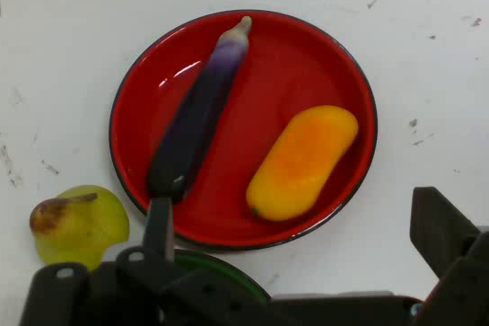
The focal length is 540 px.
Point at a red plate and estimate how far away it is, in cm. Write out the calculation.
Position in the image: (131, 101)
Edges: (109, 130), (376, 130)
Size in the image = 376 − 109 = 267 px
Actual size ≈ 22.4 cm
Depth = focal length × actual size / size in the image = 540 × 22.4 / 267 = 45.3 cm
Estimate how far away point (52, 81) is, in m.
0.557
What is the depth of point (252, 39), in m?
0.535
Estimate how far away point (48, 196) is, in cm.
50.1
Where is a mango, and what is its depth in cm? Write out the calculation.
Position in the image: (301, 161)
Edges: (265, 218), (337, 106)
Size in the image = √((337 − 265)² + (218 − 106)²) = 133 px
Actual size ≈ 11.3 cm
Depth = focal length × actual size / size in the image = 540 × 11.3 / 133 = 45.9 cm
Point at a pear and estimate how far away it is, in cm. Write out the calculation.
Position in the image: (81, 224)
Edges: (36, 250), (124, 209)
Size in the image = √((124 − 36)² + (250 − 209)²) = 97 px
Actual size ≈ 7.6 cm
Depth = focal length × actual size / size in the image = 540 × 7.6 / 97 = 42.3 cm
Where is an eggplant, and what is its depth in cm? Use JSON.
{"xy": [196, 117], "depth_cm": 48.4}
